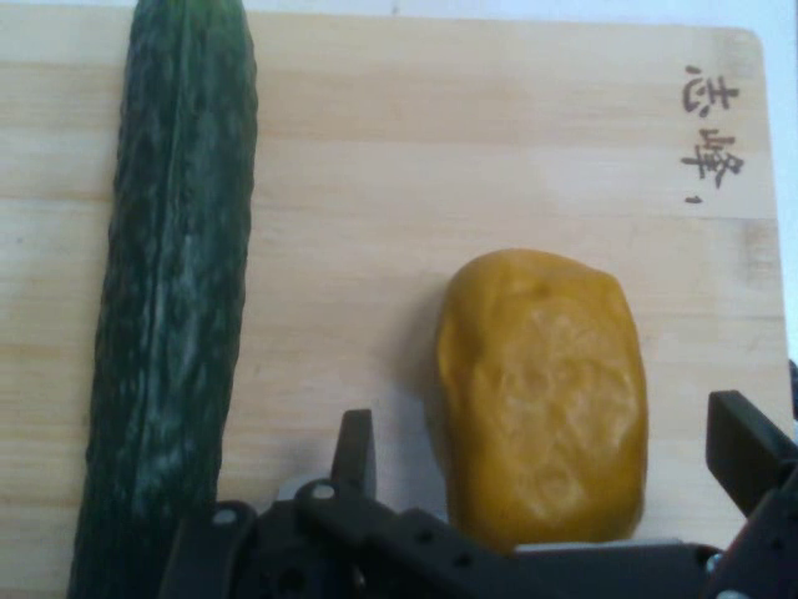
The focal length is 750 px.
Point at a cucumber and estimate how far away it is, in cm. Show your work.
Position in the image: (178, 231)
Edges: (103, 293), (243, 309)
Span in pixels = sqrt((243 - 103)^2 + (309 - 293)^2) = 141 px
Physical span: about 3.9 cm
Depth = focal length * physical span / span in pixels = 750 * 3.9 / 141 = 20.7 cm
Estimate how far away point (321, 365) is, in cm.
24.4
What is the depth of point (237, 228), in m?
0.22
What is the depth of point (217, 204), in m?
0.22
